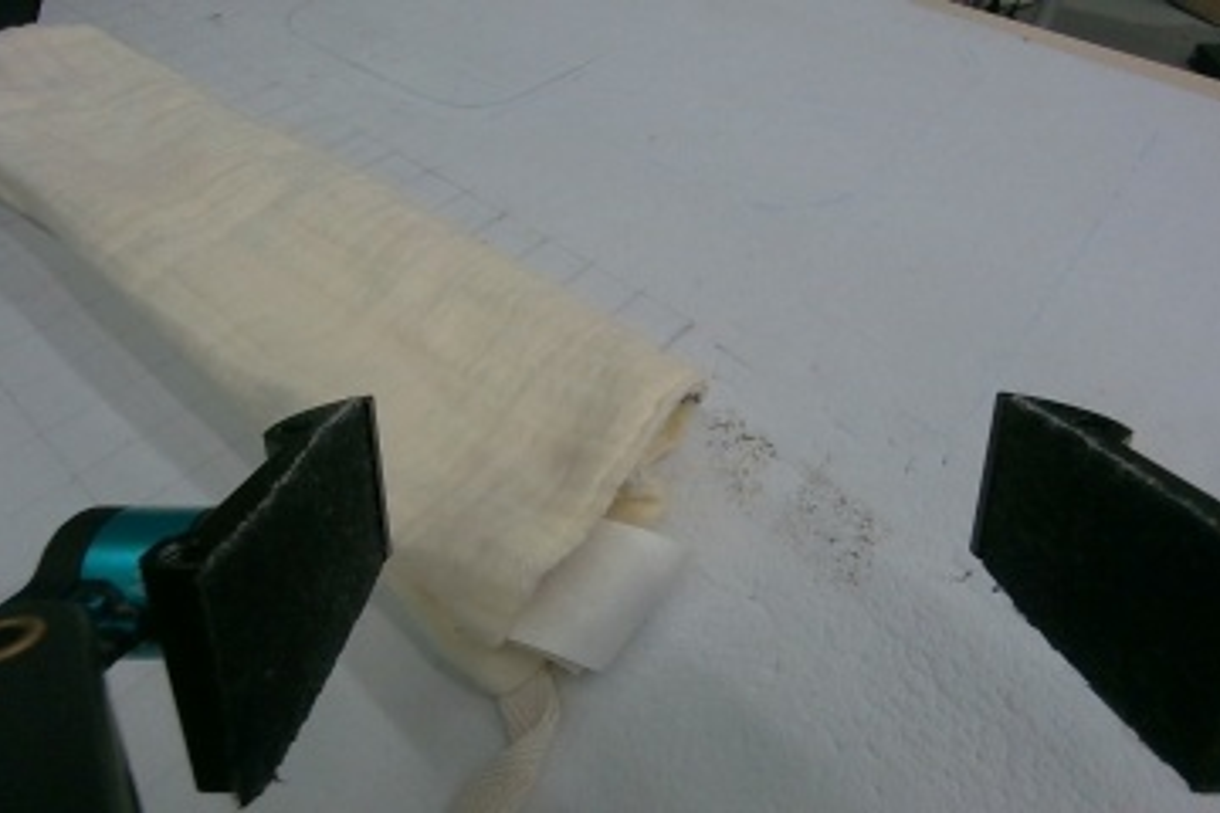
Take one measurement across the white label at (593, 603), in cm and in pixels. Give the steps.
True size ≈ 3.5 cm
Edges: (548, 659), (651, 533)
Apparent size = √((651 − 548)² + (659 − 533)²) = 163 px
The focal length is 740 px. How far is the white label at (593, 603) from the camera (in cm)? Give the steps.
Depth = focal length × true size ÷ apparent size = 740 × 3.5 ÷ 163 = 15.9 cm
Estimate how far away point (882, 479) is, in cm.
17.9
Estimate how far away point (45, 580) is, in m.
0.068
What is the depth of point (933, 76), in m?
0.316
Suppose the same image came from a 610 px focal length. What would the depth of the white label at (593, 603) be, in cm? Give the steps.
Depth = focal length × true size ÷ apparent size = 610 × 3.5 ÷ 163 = 13.1 cm
